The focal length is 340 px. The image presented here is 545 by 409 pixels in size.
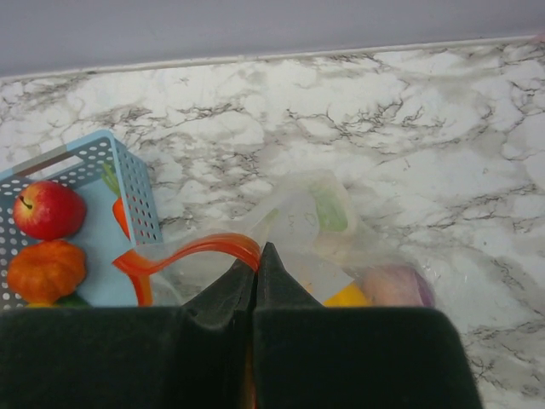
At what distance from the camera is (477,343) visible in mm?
352

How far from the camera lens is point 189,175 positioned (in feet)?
1.513

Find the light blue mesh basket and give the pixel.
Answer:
(136, 204)

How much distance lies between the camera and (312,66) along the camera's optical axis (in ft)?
1.510

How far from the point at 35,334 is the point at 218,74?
1.650 feet

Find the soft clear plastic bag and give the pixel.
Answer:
(298,213)

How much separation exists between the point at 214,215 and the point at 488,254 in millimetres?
328

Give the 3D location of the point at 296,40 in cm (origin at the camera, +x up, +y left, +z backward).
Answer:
(22.8, -3.0, -45.8)

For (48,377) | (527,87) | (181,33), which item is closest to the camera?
(48,377)

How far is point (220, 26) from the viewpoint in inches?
17.45

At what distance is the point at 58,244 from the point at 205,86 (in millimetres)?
293

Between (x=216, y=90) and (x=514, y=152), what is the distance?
1.280ft

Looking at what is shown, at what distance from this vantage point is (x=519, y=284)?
35.5cm

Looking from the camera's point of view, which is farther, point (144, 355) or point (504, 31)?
point (504, 31)

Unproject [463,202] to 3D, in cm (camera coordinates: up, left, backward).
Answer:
(0.4, -21.9, -38.4)

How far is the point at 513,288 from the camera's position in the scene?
0.356m

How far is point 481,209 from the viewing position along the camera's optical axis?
1.243 ft

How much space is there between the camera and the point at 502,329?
0.350 meters
